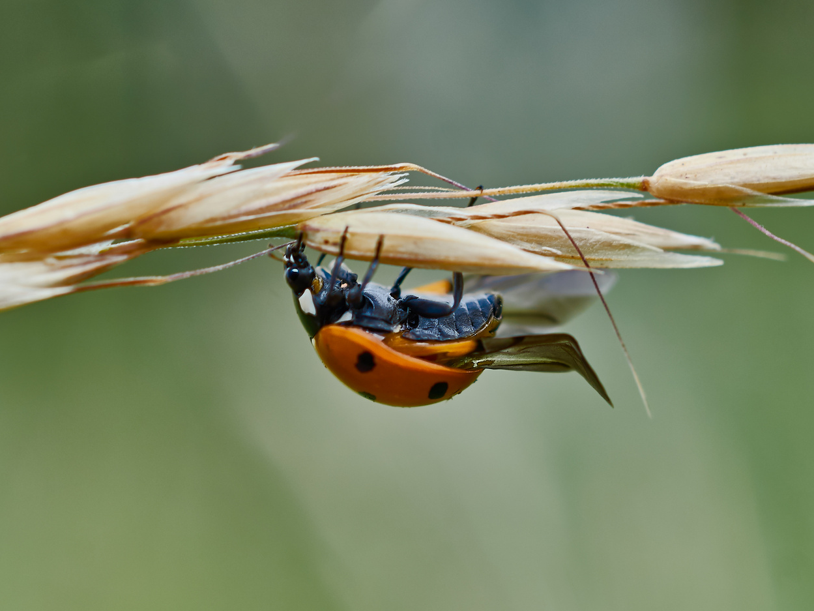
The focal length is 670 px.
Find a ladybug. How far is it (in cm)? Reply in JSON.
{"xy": [414, 332], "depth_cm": 2.6}
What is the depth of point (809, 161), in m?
0.02
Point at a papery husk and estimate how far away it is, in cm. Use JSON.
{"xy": [788, 173], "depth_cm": 2.0}
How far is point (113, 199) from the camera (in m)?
0.02
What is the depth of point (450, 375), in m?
0.02
